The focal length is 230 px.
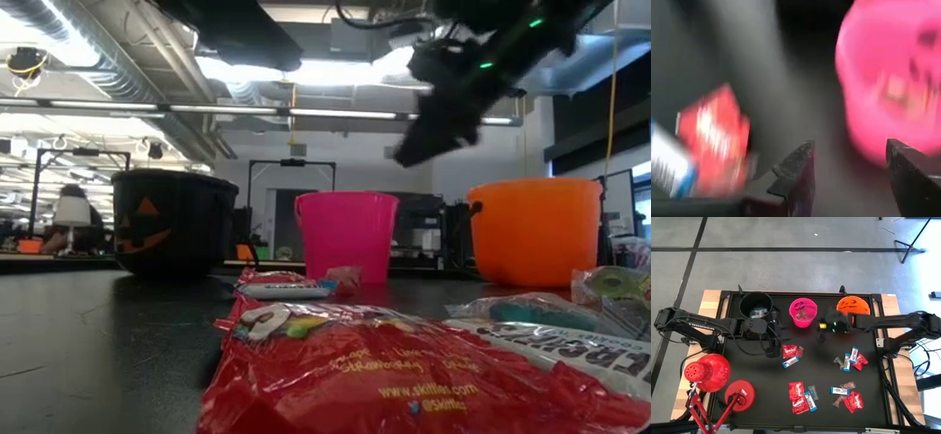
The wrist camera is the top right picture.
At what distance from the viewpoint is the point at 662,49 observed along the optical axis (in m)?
0.359

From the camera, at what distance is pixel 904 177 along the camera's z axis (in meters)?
0.081

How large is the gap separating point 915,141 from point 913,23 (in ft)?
0.436

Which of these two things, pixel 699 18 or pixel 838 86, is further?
pixel 699 18

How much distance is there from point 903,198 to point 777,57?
279mm

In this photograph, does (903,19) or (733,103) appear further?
(733,103)

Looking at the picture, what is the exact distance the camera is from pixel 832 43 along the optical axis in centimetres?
33.6

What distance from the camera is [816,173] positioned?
0.809 ft

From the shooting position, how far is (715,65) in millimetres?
334

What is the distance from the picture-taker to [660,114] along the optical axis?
30.3cm

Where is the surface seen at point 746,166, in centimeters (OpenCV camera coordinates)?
(-5.1, 6.1, 25.3)

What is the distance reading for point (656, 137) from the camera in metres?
0.284

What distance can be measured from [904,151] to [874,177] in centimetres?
16.6

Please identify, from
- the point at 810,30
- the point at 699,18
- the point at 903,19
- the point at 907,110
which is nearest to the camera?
the point at 903,19

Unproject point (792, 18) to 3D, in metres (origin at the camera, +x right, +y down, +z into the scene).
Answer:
(-0.005, -0.142, 0.369)

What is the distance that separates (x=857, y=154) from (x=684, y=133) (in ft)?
0.650

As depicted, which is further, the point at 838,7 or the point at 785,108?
the point at 838,7

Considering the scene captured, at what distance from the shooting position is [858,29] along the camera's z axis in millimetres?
209

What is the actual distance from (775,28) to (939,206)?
343mm

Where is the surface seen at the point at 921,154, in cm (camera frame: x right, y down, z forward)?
(4.8, 1.8, 8.2)

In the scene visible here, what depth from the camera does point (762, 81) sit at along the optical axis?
12.34 inches

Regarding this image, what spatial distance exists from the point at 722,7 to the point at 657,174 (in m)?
0.270

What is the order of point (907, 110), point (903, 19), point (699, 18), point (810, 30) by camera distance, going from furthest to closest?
point (699, 18) → point (810, 30) → point (907, 110) → point (903, 19)
